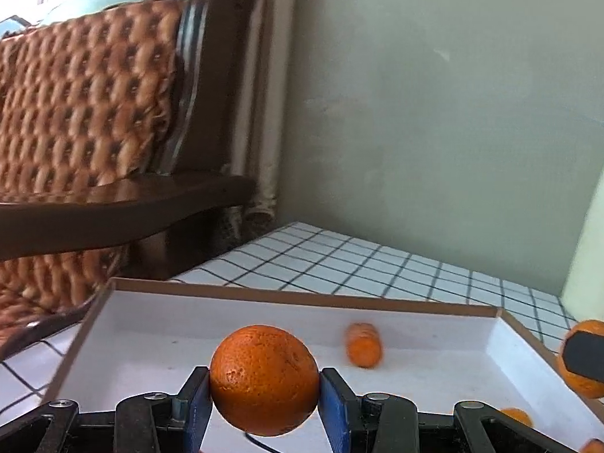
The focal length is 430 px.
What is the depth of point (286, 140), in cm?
69.5
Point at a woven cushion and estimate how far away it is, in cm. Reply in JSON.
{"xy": [36, 106], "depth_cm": 66.7}
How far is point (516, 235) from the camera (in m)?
0.558
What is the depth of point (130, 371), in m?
0.277
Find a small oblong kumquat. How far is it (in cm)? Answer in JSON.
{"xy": [364, 344], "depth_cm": 30.9}
